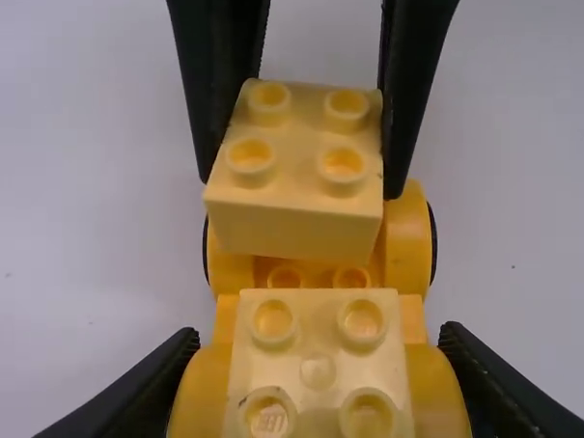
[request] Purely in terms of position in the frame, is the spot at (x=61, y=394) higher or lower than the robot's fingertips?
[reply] lower
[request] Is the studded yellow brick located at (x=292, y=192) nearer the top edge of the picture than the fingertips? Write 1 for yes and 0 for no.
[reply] 1
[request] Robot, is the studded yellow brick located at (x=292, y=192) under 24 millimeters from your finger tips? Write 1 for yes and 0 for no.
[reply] 0
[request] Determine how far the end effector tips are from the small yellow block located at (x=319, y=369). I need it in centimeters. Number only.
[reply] 2.9
